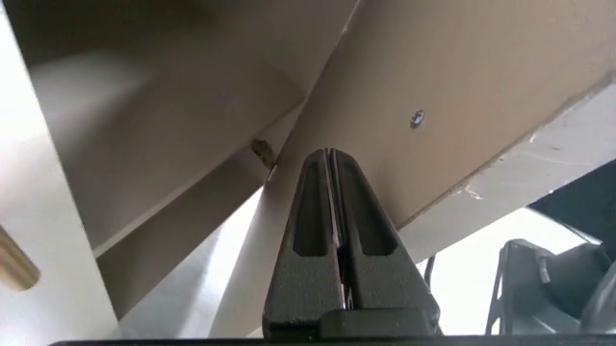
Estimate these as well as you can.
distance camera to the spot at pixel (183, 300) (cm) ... 66
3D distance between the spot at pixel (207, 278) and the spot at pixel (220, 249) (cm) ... 7
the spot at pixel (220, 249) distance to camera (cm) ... 75
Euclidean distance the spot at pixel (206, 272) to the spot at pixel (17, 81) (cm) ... 66
